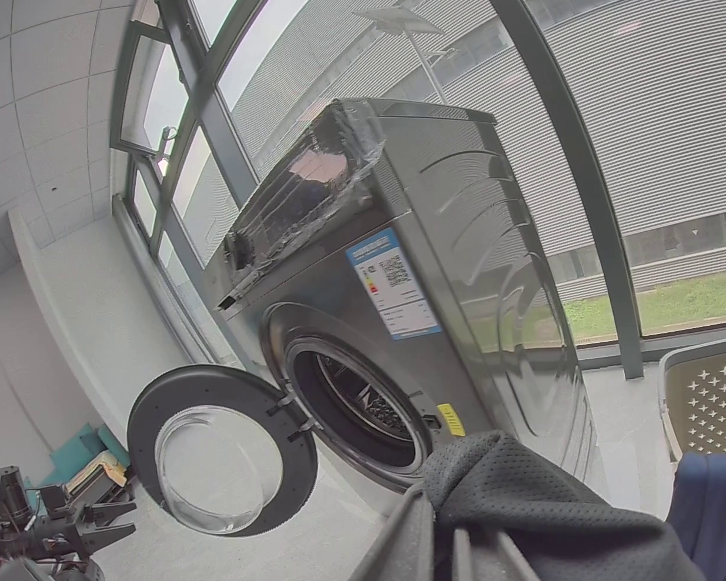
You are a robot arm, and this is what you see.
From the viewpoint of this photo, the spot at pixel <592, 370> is 84cm away.
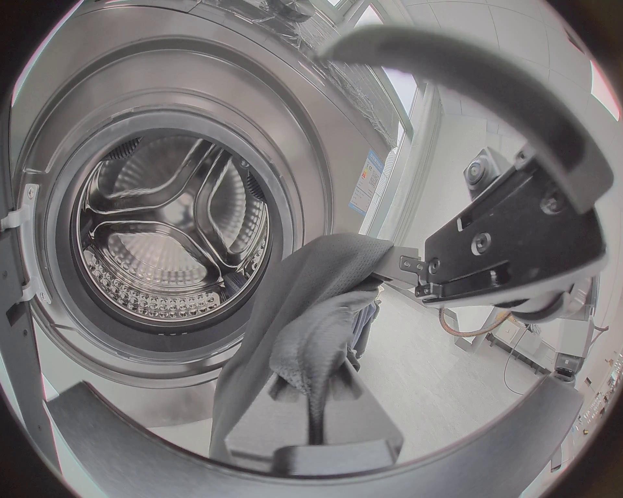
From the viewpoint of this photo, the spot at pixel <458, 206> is 155cm away.
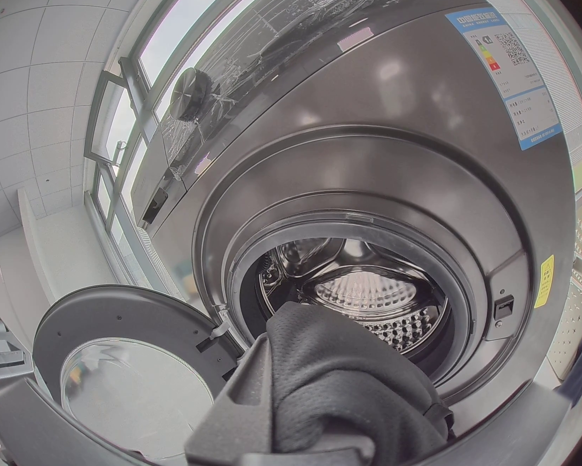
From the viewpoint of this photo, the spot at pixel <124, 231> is 195cm away.
